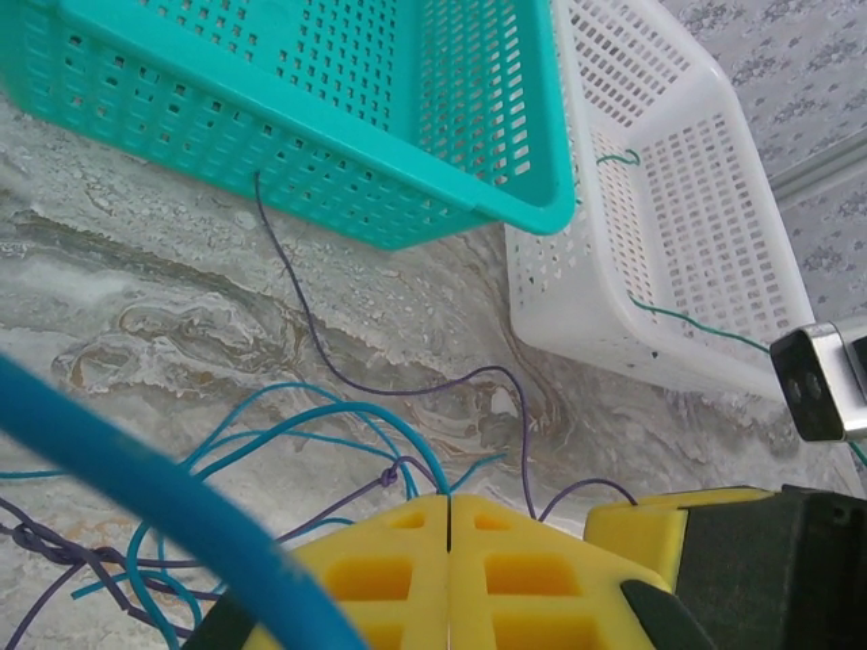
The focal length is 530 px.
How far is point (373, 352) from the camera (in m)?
0.282
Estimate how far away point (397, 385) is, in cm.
28.3
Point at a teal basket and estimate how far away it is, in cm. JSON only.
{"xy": [398, 122], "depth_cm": 35.2}
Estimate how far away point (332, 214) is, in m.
0.265
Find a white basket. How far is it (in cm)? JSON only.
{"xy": [679, 230], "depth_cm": 49.1}
